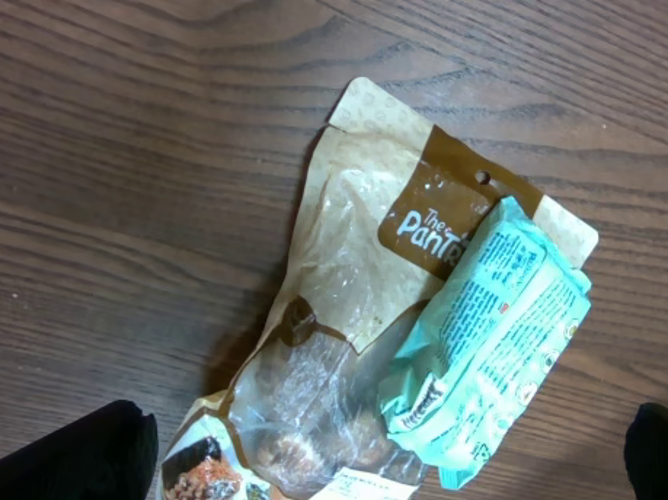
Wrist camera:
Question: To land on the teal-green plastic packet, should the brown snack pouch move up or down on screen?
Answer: down

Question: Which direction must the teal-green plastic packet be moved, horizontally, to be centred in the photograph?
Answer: left

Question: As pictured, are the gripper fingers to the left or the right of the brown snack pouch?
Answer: left

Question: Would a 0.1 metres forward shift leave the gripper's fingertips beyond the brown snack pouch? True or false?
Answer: false

